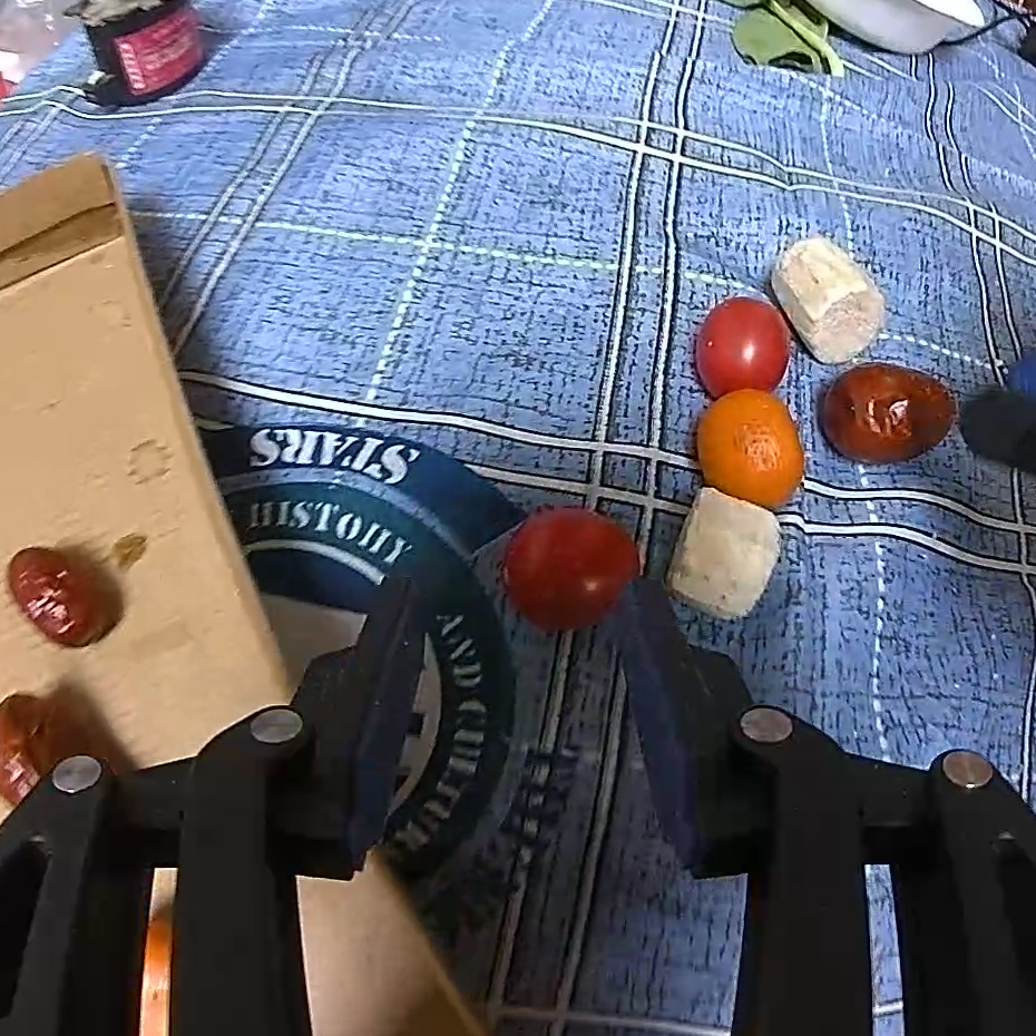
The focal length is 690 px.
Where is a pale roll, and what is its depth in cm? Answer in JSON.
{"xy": [828, 302], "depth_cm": 19.5}
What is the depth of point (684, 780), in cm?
7.2
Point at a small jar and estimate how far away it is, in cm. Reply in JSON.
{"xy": [145, 40], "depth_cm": 25.8}
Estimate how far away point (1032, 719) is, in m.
0.152
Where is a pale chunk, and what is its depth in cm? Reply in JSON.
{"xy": [724, 555], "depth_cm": 15.4}
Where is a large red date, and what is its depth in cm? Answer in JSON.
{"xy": [886, 413], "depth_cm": 17.9}
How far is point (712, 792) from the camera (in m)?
0.070
